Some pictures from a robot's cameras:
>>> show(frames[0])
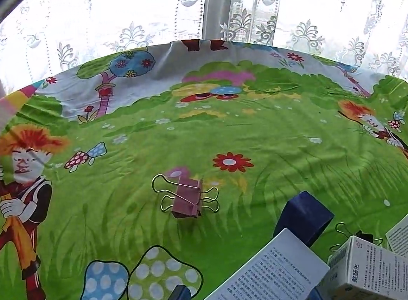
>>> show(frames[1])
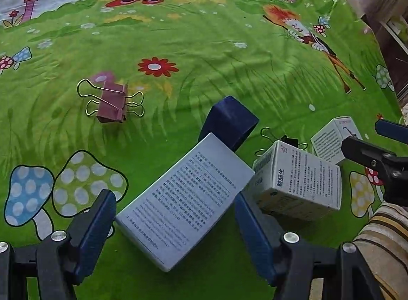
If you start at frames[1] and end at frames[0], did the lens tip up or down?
up
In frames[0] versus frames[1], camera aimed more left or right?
left
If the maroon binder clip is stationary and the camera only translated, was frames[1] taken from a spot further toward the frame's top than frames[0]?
no
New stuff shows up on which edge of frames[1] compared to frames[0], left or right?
right
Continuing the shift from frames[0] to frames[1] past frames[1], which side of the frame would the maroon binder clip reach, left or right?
left
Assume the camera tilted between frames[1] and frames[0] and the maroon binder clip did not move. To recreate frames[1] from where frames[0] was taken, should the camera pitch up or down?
down
